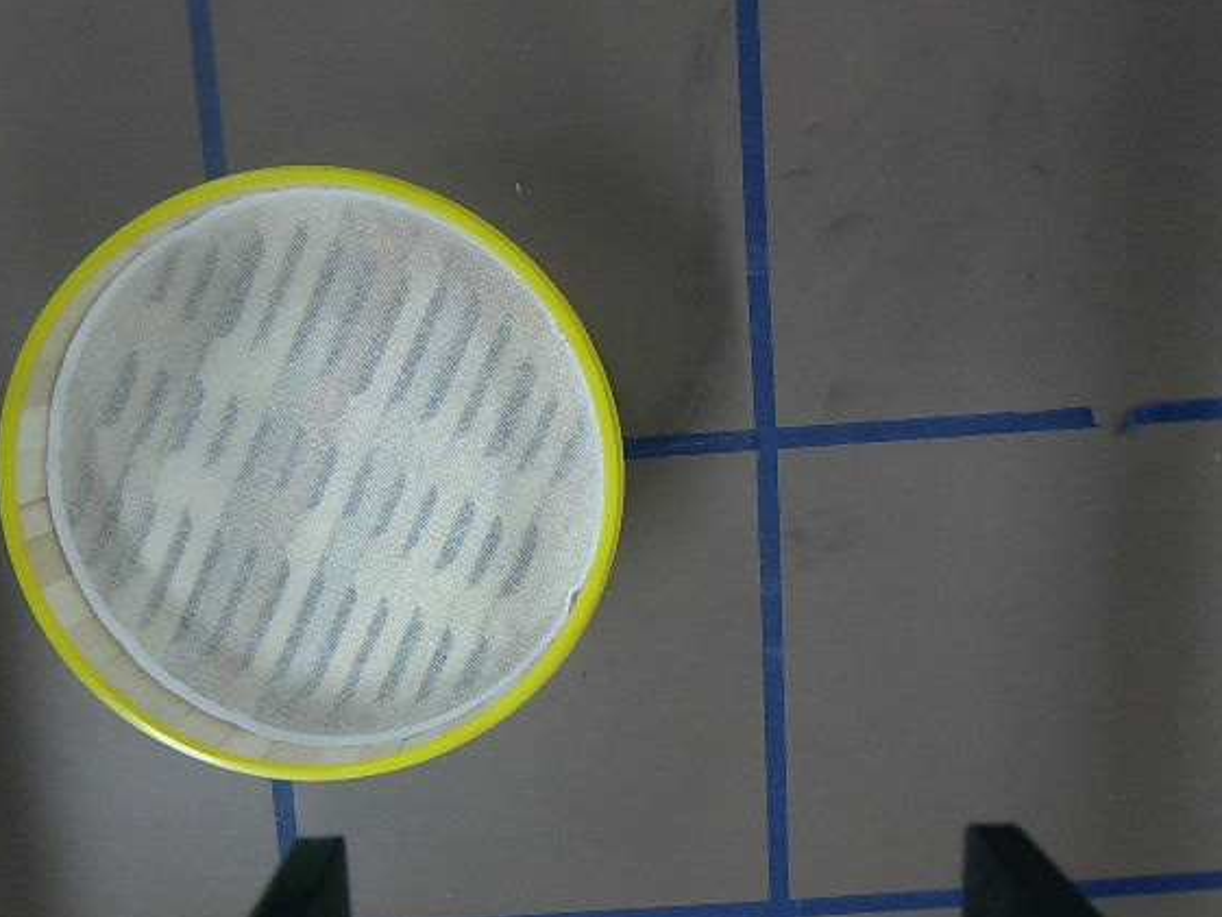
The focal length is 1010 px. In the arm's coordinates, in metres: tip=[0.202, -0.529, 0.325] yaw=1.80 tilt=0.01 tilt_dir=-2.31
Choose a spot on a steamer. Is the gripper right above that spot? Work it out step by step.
Steamer: pixel (46, 591)
Spot straight below the gripper: (610, 588)
Offset right in the picture ≈ -0.212 m
Offset up in the picture ≈ 0.000 m
Picture right, in the arm's axes = (cos(yaw), sin(yaw)) = (cos(1.80), sin(1.80)) = (-0.227, 0.974)
Picture up, in the arm's axes = (-sin(yaw), cos(yaw)) = (-0.974, -0.227)
Move = offset right * picture right + offset up * picture up = -0.212 * (-0.227, 0.974) + 0.000 * (-0.974, -0.227) = (0.048, -0.206) m
Goal = tip + move = (0.202, -0.529) + (0.048, -0.206) = (0.250, -0.735) m
Distance to move = sqrt(0.048^2 + (-0.206)^2) = 0.212 m
Lined up (within 0.02 m)? 0.212 >= 0.02, so no
